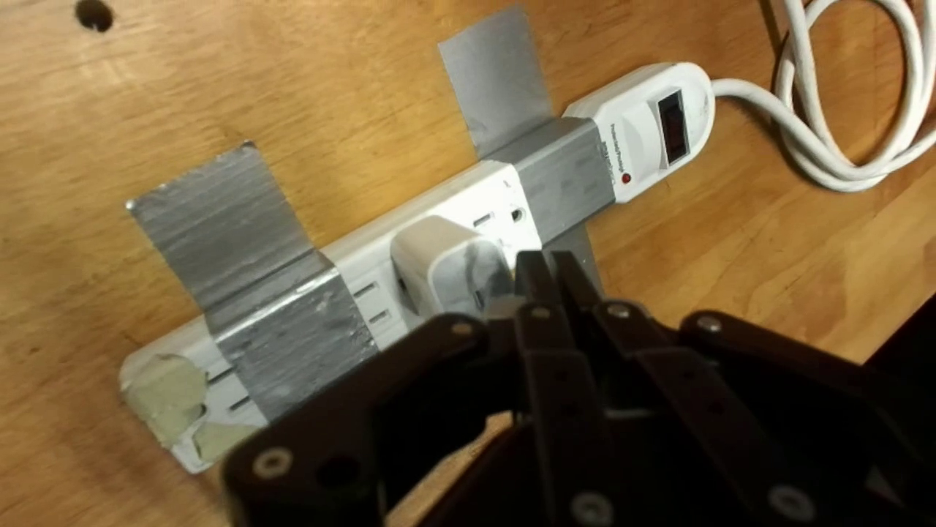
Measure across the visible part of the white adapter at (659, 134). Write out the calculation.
Physical size ~ 5.2 cm
Edges: (624, 76), (679, 167)
Apparent size = sqrt((679 - 624)**2 + (167 - 76)**2) = 106 px
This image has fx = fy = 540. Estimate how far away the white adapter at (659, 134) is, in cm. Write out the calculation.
Depth = focal length * physical size / apparent size = 540 * 5.2 / 106 = 26.5 cm
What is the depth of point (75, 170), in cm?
17.1
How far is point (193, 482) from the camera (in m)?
0.209
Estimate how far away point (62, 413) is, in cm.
18.3
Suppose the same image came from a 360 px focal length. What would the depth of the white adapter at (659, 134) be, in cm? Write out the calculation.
Depth = focal length * physical size / apparent size = 360 * 5.2 / 106 = 17.7 cm
